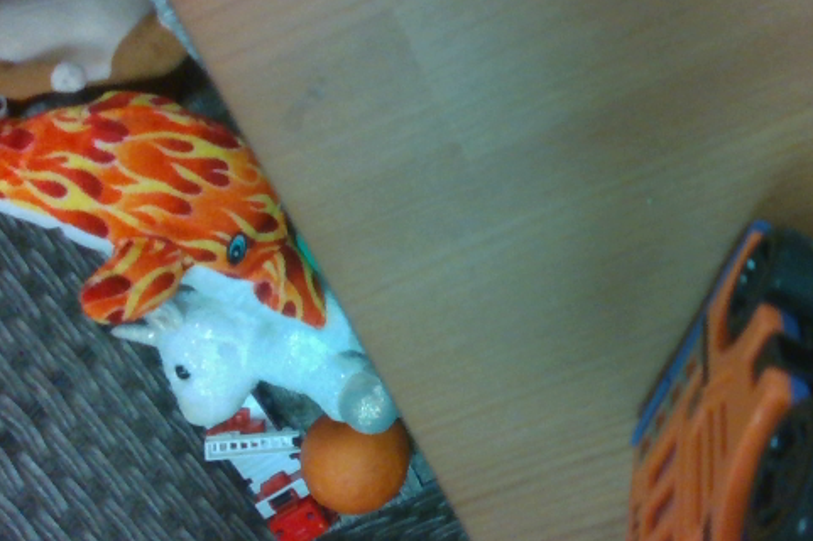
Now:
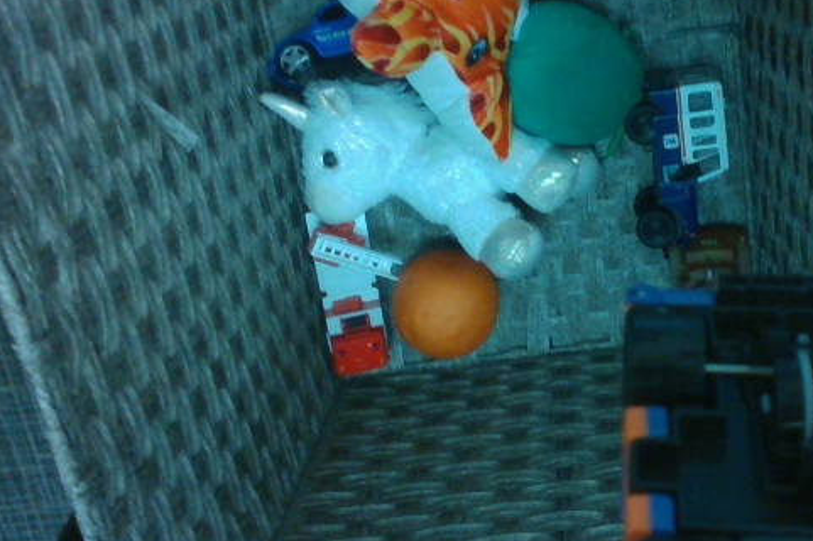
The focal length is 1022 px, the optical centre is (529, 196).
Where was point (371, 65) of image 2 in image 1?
[109, 318]
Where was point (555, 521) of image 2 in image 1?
out of view
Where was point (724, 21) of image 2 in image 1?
hidden
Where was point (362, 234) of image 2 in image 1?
[260, 419]
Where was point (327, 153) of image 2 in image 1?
[177, 367]
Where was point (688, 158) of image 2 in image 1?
hidden
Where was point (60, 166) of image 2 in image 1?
out of view
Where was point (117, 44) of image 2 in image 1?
out of view
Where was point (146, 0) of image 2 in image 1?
out of view
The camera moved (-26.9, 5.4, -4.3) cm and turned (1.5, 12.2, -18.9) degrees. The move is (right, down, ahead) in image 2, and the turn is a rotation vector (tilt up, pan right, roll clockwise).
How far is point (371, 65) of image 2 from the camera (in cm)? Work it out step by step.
Same point in image 1: (109, 318)
Lens distortion: small
With the camera's turn undone = (109, 318) rotated by (-1.5, -12.2, 18.9) degrees = (-197, 162)
Parallax in x = -197 - 371 = -568 px
Pixels from centre = -197 - 529 = -726 px
Depth = (focal length * move right - pixels from centre * move ahead) / parallax = (1022 * (-26.9) - (-726) * (-4.3)) / (-568) = (-27491.8 - 3121.8) / (-568) = -30613.6 / (-568) = 53.9 cm
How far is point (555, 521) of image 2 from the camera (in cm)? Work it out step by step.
Same point in image 1: out of view, so can't triangulate
Estimated depth: about 59.1 cm
